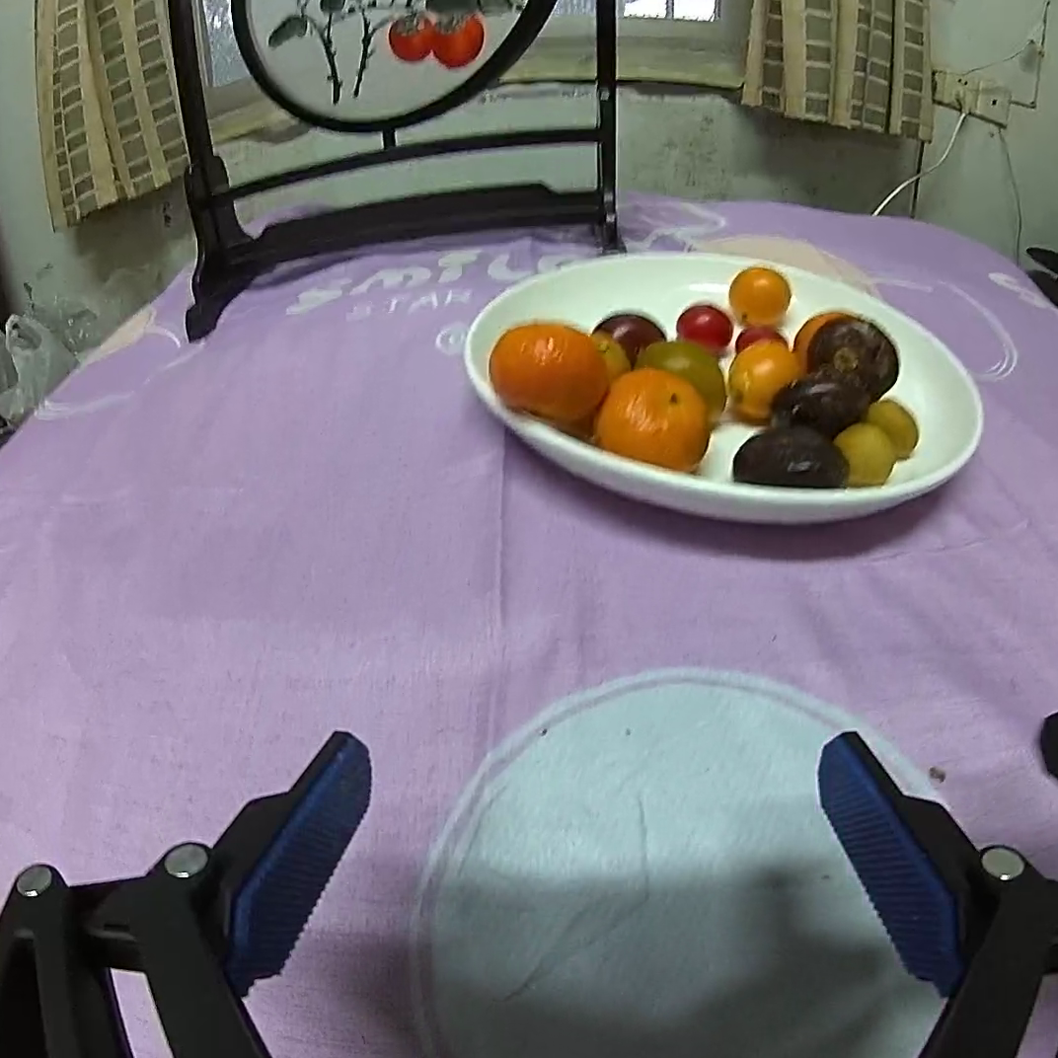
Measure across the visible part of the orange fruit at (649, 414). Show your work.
Real span ≈ 4.0 cm
Edge pixels: (603, 402), (710, 432)
Span in the image = √((710 - 603)² + (432 - 402)²) = 111 px
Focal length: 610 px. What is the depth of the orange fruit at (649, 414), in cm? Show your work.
Depth = focal length × real span / span in the image = 610 × 4.0 / 111 = 22.0 cm
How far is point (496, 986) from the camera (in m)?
0.122
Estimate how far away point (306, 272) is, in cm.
44.9
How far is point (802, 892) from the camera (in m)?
0.138
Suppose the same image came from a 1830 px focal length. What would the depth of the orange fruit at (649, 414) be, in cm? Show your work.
Depth = focal length × real span / span in the image = 1830 × 4.0 / 111 = 65.9 cm
